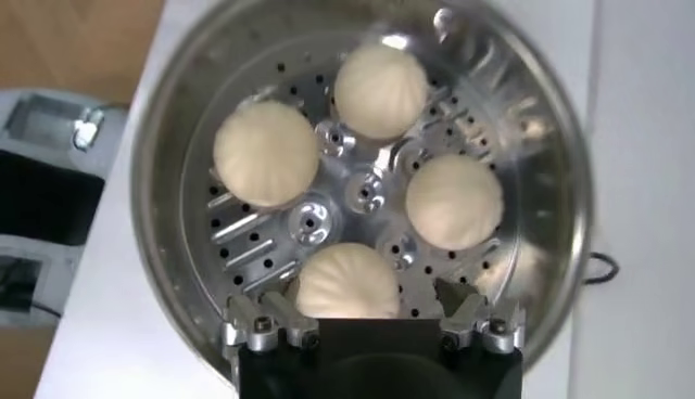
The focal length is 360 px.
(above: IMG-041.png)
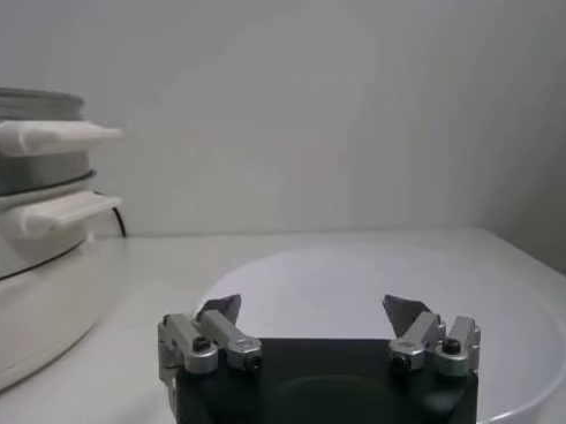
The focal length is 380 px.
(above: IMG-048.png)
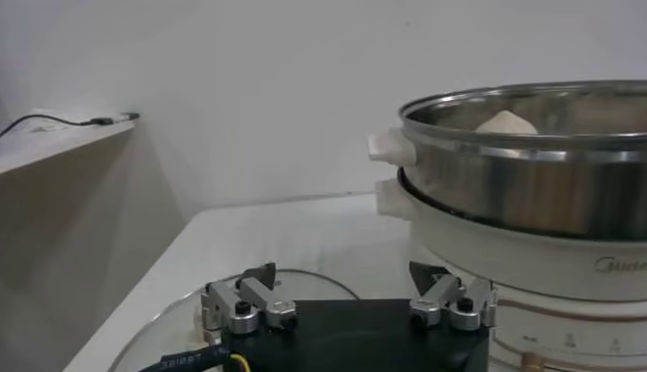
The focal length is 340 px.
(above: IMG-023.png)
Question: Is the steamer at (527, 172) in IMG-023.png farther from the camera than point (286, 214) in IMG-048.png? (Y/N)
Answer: N

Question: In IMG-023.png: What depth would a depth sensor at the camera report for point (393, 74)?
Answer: 648 millimeters

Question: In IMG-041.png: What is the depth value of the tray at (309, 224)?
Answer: 280 millimeters

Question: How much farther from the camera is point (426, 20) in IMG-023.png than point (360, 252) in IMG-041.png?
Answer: 366 millimeters

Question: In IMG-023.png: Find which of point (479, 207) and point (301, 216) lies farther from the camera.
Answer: Point (301, 216)

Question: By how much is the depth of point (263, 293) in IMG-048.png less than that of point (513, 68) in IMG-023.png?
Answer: 242 millimeters

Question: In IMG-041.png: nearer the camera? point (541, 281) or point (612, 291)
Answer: Point (541, 281)

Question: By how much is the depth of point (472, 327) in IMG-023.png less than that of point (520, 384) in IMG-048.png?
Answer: 98 millimeters

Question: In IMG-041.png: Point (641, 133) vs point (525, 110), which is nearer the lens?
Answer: Point (525, 110)

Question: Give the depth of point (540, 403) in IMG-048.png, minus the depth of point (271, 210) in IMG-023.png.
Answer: -499 millimeters

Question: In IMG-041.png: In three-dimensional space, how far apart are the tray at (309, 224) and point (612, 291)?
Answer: 413 millimeters

